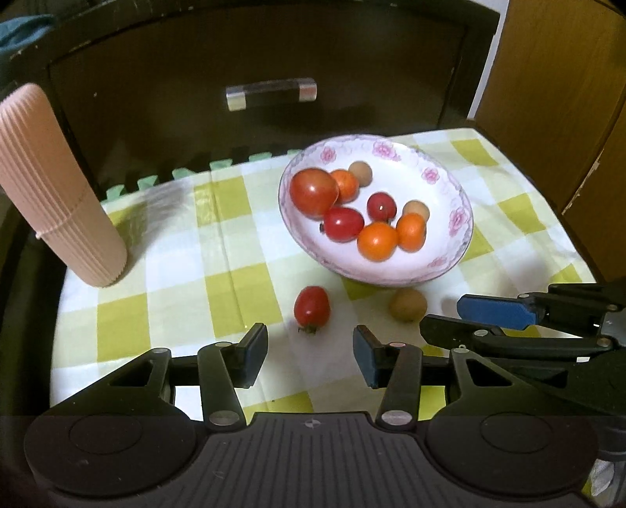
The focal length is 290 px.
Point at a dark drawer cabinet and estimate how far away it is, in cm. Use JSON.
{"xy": [270, 70], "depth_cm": 23.7}
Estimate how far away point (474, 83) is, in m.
0.28
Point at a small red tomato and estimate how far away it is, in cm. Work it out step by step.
Pixel: (312, 307)
Endpoints: (312, 285), (312, 332)
Size in the image = 332 - 285 = 47 px
True size ≈ 3.4 cm
Depth = focal length · true size / size in the image = 290 · 3.4 / 47 = 21.0 cm
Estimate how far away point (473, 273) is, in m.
0.24
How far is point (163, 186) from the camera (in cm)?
28.4
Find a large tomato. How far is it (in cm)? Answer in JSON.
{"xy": [313, 192], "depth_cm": 23.0}
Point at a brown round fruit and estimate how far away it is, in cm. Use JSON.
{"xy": [408, 305], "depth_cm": 20.8}
